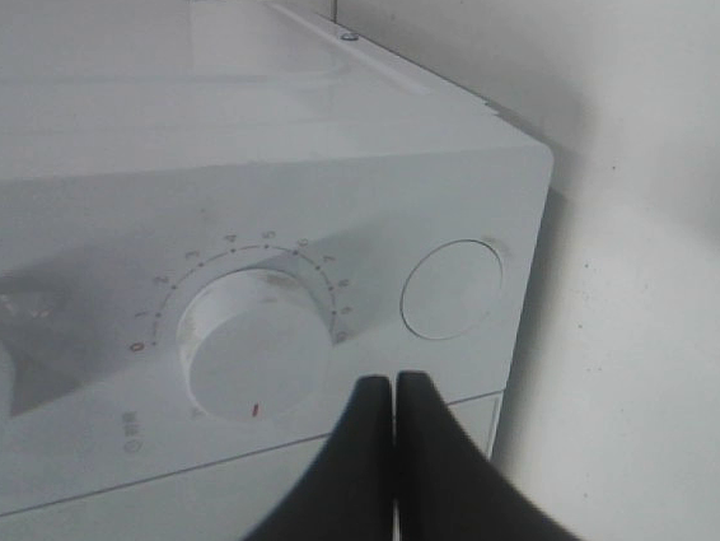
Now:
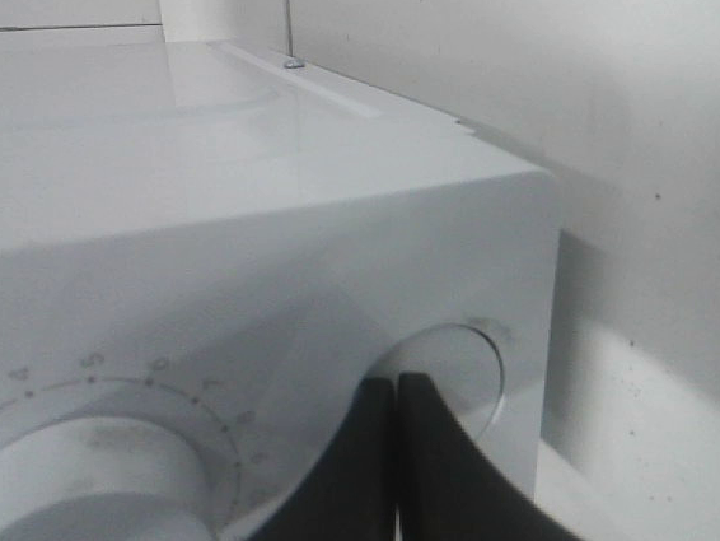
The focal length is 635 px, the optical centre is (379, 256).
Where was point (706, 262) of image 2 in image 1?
[637, 214]
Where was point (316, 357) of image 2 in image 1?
[389, 250]
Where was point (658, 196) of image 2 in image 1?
[613, 169]
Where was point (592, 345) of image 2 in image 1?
[560, 267]
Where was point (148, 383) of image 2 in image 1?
[295, 253]
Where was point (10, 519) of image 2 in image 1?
[229, 316]
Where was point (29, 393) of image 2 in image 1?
[233, 250]
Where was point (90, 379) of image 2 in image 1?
[266, 246]
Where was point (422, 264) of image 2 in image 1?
[461, 198]
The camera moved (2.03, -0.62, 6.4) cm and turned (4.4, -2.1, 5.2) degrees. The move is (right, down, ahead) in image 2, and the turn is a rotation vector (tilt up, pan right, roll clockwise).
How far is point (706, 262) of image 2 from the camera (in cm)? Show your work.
Match in image 1: (637, 214)
Lens distortion: small
Without the rotation = (637, 214) rotated by (-4.4, 2.1, -5.2) degrees = (661, 238)
Disparity in x = 661 - 706 = -45 px
Pixels from centre = 661 - 379 = 282 px
Depth = (focal length × move right - pixels from centre × move ahead) / disparity = (635 × 2.03 - 282 × 6.4) / (-45) = (1289.05 - 1804.8) / (-45) = -515.75 / (-45) = 11.5 cm
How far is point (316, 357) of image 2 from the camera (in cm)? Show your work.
Match in image 1: (389, 250)
Lens distortion: small
Without the rotation = (389, 250) rotated by (-4.4, 2.1, -5.2) degrees = (414, 297)
Disparity in x = 414 - 316 = 98 px
Pixels from centre = 414 - 379 = 35 px
Depth = (focal length × move right - pixels from centre × move ahead) / disparity = (635 × 2.03 - 35 × 6.4) / 98 = (1289.05 - 224) / 98 = 1065.05 / 98 = 10.9 cm
